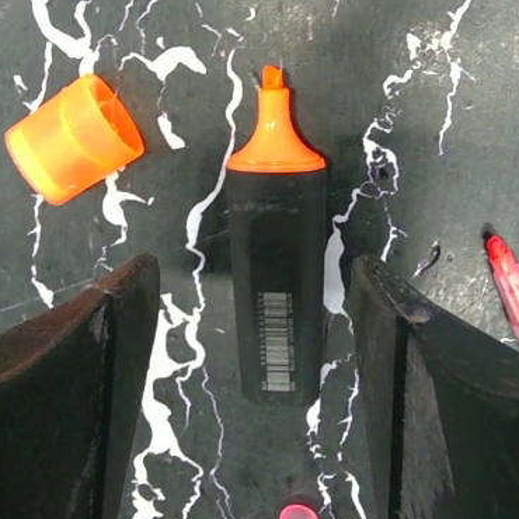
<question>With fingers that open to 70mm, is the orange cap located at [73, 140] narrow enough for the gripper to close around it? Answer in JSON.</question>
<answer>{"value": true}</answer>
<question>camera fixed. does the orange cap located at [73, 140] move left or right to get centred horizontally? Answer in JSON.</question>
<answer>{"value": "right"}</answer>
